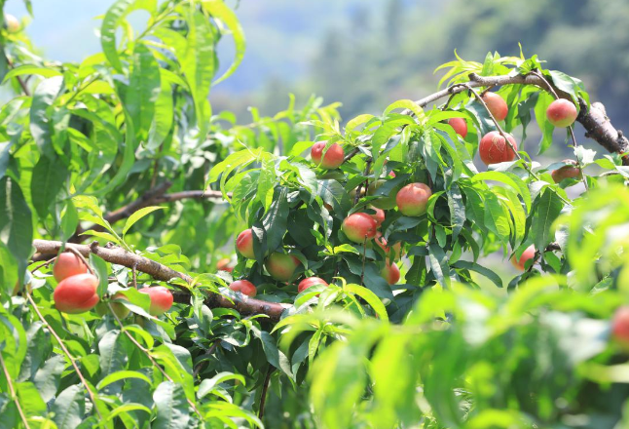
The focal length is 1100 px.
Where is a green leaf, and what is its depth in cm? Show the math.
Pixel: (200, 67)
Endpoints: (198, 12), (202, 138)
Apparent span = √((202 − 198)² + (138 − 12)²) = 126 px
Physical span ≈ 14.3 cm
Depth = focal length × physical span / apparent span = 1100 × 14.3 / 126 = 124.8 cm
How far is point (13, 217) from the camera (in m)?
1.317
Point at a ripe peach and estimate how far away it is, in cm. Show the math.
Pixel: (76, 293)
Endpoints: (55, 304), (97, 283)
Apparent span = √((97 − 55)² + (304 − 283)²) = 47 px
Physical span ≈ 6.2 cm
Depth = focal length × physical span / apparent span = 1100 × 6.2 / 47 = 145.1 cm
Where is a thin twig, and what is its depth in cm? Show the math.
Pixel: (65, 352)
Endpoints: (26, 290), (102, 417)
Apparent span = √((102 − 26)² + (417 − 290)²) = 148 px
Physical span ≈ 18.2 cm
Depth = focal length × physical span / apparent span = 1100 × 18.2 / 148 = 135.3 cm
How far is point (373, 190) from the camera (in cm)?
183.6
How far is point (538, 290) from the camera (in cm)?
98.5
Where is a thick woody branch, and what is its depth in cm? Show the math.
Pixel: (162, 275)
Endpoints: (35, 240), (280, 314)
Apparent span = √((280 − 35)² + (314 − 240)²) = 256 px
Physical span ≈ 38.1 cm
Depth = focal length × physical span / apparent span = 1100 × 38.1 / 256 = 163.7 cm
